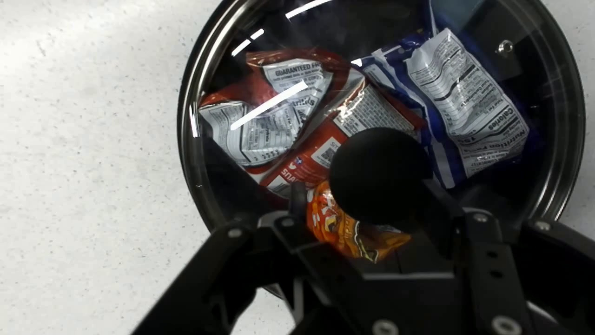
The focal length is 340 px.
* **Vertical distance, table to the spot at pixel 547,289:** 0.203 m
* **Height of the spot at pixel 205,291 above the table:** 0.230 m
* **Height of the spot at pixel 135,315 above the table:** 0.000 m
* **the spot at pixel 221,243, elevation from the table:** 0.208 m
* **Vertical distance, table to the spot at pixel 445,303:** 0.232 m
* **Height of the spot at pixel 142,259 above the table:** 0.000 m
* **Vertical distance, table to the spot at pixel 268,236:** 0.198 m
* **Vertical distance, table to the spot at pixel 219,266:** 0.219 m
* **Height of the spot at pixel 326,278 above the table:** 0.230 m
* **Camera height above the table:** 0.304 m
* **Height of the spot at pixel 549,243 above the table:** 0.203 m
